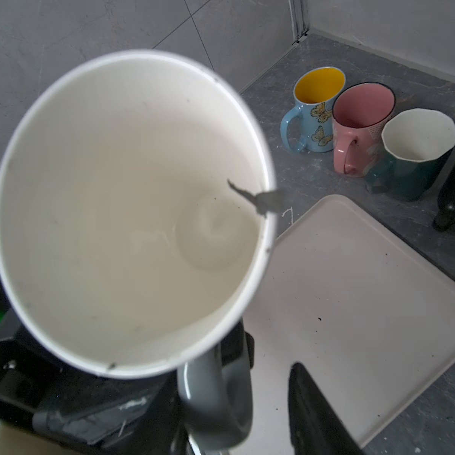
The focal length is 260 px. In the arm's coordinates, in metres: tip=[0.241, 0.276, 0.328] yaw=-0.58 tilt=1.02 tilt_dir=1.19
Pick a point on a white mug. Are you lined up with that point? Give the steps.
White mug: pixel (110, 131)
Where the gripper would land, going straight down: (236, 373)
Error right in the picture ≈ -0.022 m
Error up in the picture ≈ 0.062 m
Picture right, in the arm's axes = (cos(yaw), sin(yaw)) = (cos(-0.58), sin(-0.58)) = (0.836, -0.548)
Picture up, in the arm's axes = (-sin(yaw), cos(yaw)) = (0.548, 0.836)
Move = error right × picture right + error up × picture up = -0.022 × (0.836, -0.548) + 0.062 × (0.548, 0.836) = (0.016, 0.064) m
Goal = tip + move = (0.241, 0.276) + (0.016, 0.064) = (0.257, 0.340) m
Distance to move = √(0.016² + 0.064²) = 0.066 m
Lined up (within 0.02 m)? 0.066 ≥ 0.02, so no
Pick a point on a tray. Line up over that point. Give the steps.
Tray: pixel (356, 308)
Where the gripper would land, going straight down: (236, 373)
Error right in the picture ≈ 0.079 m
Error up in the picture ≈ 0.083 m
Picture right, in the arm's axes = (cos(yaw), sin(yaw)) = (cos(-0.58), sin(-0.58)) = (0.836, -0.548)
Picture up, in the arm's axes = (-sin(yaw), cos(yaw)) = (0.548, 0.836)
Move = error right × picture right + error up × picture up = 0.079 × (0.836, -0.548) + 0.083 × (0.548, 0.836) = (0.112, 0.026) m
Goal = tip + move = (0.241, 0.276) + (0.112, 0.026) = (0.353, 0.302) m
Distance to move = √(0.112² + 0.026²) = 0.115 m
Already lined up (within 0.02 m)? 0.115 ≥ 0.02, so no
